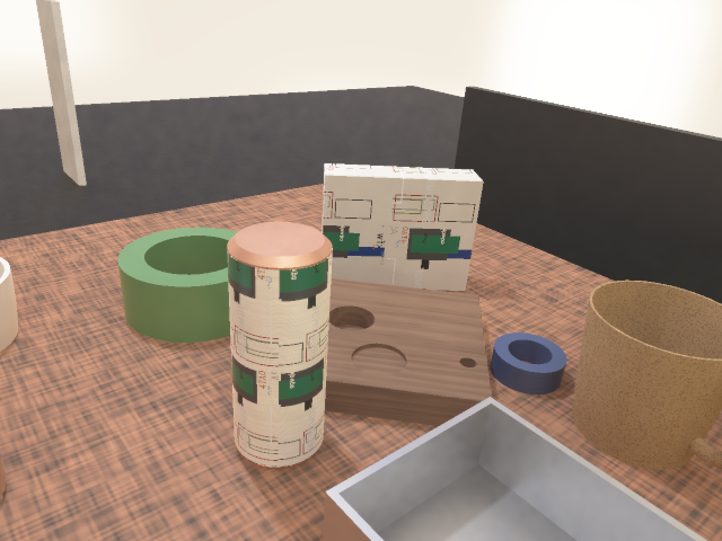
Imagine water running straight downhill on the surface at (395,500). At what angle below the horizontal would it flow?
About 90°.
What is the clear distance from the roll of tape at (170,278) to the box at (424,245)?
About 5 centimetres.
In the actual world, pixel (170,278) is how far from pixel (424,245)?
About 22 centimetres.
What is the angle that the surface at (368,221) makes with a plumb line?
About 0°.
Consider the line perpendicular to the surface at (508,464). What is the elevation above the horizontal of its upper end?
About 0°.
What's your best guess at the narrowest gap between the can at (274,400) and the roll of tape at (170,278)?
About 10 centimetres.
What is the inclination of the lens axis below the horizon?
About 26°.
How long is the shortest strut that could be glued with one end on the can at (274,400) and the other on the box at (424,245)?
About 17 centimetres.
